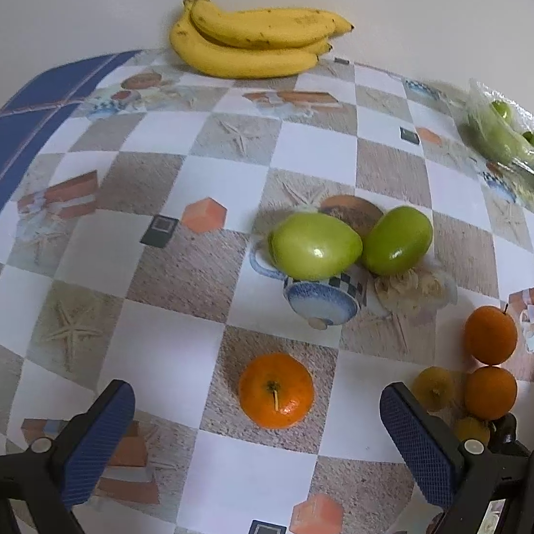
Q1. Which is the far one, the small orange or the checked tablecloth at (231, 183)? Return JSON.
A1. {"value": "checked tablecloth"}

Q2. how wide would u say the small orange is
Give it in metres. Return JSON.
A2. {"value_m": 0.035}

